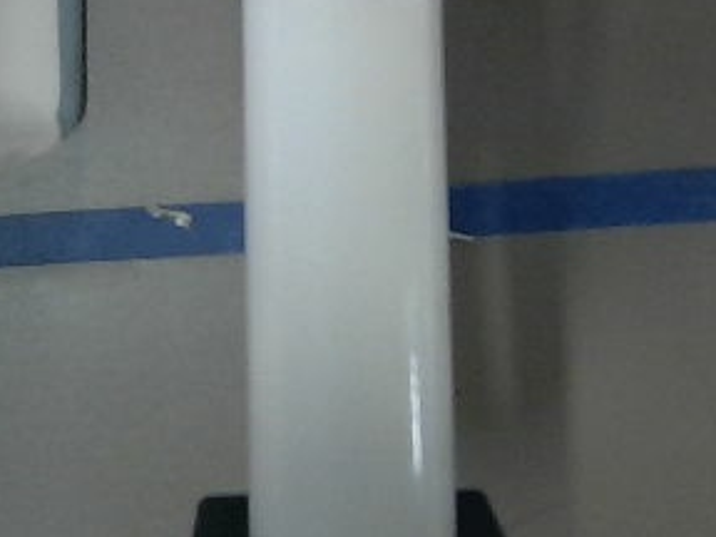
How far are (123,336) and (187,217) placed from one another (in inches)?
1.03

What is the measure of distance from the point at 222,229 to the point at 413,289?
76 millimetres

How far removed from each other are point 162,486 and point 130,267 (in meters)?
0.04

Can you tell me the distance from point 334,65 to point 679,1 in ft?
0.29

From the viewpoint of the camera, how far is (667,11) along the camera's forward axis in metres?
0.20

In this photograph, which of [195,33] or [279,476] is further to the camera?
[195,33]

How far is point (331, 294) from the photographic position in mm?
135

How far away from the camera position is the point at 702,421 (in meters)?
0.22

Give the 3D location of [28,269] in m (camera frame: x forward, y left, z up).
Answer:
(0.207, 0.060, 0.000)

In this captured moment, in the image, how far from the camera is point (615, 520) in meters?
0.23

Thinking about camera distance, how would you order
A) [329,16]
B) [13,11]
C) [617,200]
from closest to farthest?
[329,16]
[13,11]
[617,200]

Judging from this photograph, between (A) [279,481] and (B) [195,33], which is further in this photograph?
(B) [195,33]

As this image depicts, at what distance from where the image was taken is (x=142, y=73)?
0.20 m

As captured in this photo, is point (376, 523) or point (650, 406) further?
point (650, 406)

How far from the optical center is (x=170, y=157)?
0.20 m

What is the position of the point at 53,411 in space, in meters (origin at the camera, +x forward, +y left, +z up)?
(0.216, 0.057, -0.027)

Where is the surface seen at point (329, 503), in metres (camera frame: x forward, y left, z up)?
(0.135, 0.003, -0.027)

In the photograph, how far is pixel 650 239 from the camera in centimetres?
21.0

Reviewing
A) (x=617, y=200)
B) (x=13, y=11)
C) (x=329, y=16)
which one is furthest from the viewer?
(x=617, y=200)

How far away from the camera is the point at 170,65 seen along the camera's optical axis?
0.20 m

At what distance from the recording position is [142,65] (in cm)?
19.6

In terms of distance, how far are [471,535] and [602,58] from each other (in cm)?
9.0

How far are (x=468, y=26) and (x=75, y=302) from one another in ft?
0.28
